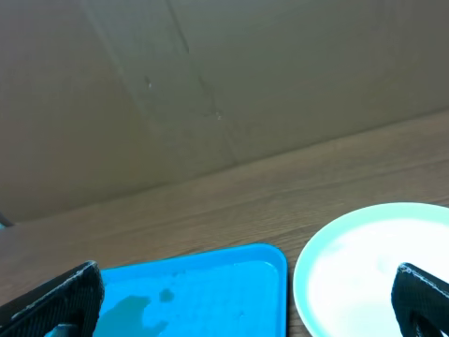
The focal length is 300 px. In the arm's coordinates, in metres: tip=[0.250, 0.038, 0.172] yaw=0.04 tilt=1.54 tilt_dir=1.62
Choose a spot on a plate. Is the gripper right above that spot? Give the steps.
Plate: pixel (389, 234)
Spot straight below the gripper: below the image
Gap right in the image ≈ 0.099 m
Gap up in the image ≈ 0.192 m
Image right, in the arm's axes = (cos(yaw), sin(yaw)) = (cos(0.04), sin(0.04)) = (0.999, 0.040)
Image up, in the arm's axes = (-sin(yaw), cos(yaw)) = (-0.040, 0.999)
Move = gap right * image right + gap up * image up = 0.099 * (0.999, 0.040) + 0.192 * (-0.040, 0.999) = (0.091, 0.196) m
New position = tip + move = (0.250, 0.038) + (0.091, 0.196) = (0.341, 0.234) m
Length of the move = sqrt(0.091^2 + 0.196^2) = 0.216 m
Lined up (within 0.02 m)? 0.216 >= 0.02, so no
